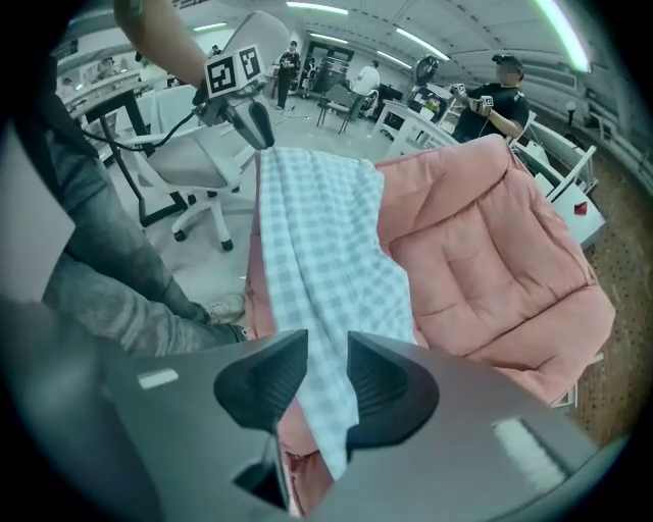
[request] Looking at this photo, what's the depth of the cloth located at x=316, y=254?
[reply] 18.1 centimeters
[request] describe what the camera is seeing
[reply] A gripper's-eye view of a busy workshop-like room, with a light blue checked cloth draped over a pink padded chair and people in the background.
[request] Work out whether the surface at x=228, y=153 or the surface at x=421, y=151 is the more distant one.
[reply] the surface at x=228, y=153
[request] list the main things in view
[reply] A pink padded seat, a blue and white checked cloth, two grippers, an office chair, desks, ceiling lights and several people.
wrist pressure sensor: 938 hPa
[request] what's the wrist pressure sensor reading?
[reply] 938 hPa
[request] Compare the depth of the surface at x=254, y=352 and the surface at x=433, y=186. Which is farther?
[reply] the surface at x=433, y=186
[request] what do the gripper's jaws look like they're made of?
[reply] Black rubber or plastic
